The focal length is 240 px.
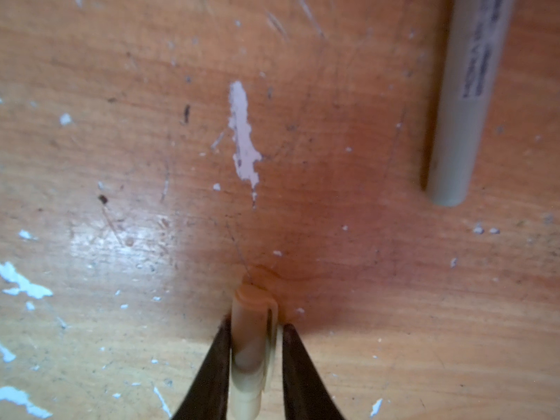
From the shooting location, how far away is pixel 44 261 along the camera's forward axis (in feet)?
0.239

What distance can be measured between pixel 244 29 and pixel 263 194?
43 millimetres

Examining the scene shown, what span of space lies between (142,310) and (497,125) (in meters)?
0.135

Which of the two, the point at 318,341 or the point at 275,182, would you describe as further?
the point at 318,341

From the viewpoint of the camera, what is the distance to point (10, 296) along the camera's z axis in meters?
0.076

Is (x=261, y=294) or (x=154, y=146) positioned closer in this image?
(x=154, y=146)

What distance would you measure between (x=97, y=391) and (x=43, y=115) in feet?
0.352

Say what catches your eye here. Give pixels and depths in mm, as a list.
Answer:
- beige pen cap [251, 349]: 87 mm

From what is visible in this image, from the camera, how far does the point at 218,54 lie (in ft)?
0.198

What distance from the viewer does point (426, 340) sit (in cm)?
11.3

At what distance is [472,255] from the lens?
9.9 centimetres

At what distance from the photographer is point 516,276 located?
106mm

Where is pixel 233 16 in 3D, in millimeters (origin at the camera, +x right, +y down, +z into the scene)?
(-12, -46, 58)

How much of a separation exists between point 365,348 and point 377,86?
99mm

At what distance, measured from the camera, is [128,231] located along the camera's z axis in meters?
0.074

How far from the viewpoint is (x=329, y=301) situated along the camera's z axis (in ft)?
0.319

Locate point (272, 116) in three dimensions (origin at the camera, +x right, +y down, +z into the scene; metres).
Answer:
(-0.002, -0.026, 0.068)
